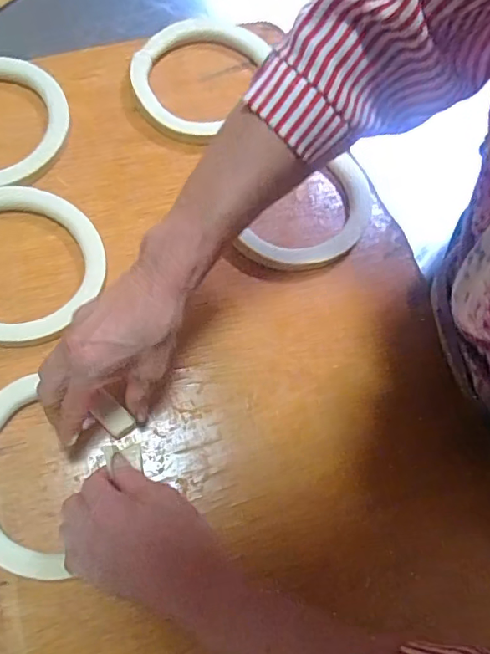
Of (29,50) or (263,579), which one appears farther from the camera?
(29,50)

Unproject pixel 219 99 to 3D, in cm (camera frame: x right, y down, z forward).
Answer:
(-3.2, -24.2, 57.3)

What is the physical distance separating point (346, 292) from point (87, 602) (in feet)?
1.164

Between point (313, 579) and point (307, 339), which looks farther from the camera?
point (307, 339)

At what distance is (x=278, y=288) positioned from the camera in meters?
0.483

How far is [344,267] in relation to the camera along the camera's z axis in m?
0.505

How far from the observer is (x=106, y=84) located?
1.817ft

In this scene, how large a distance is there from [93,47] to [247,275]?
324mm

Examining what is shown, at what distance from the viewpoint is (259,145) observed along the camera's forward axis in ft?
1.068

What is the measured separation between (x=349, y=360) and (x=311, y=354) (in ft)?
0.115

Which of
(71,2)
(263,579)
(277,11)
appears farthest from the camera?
(277,11)

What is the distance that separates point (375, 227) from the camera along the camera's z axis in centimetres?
52.6

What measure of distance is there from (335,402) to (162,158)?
0.300 m

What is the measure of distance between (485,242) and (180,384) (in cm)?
25.1

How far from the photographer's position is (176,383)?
16.80 inches

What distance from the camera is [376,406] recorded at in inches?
18.17

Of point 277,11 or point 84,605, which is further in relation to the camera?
point 277,11

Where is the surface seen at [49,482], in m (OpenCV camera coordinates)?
(-0.159, 0.128, 0.378)

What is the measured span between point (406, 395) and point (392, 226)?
17.3 cm

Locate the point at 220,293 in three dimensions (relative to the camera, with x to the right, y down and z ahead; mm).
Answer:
(-25, -27, 463)

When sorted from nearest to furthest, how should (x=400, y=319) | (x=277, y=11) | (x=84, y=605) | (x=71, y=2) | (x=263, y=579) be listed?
(x=84, y=605) → (x=263, y=579) → (x=400, y=319) → (x=71, y=2) → (x=277, y=11)

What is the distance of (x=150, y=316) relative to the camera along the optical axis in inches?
12.87

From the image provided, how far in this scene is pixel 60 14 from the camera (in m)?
0.570
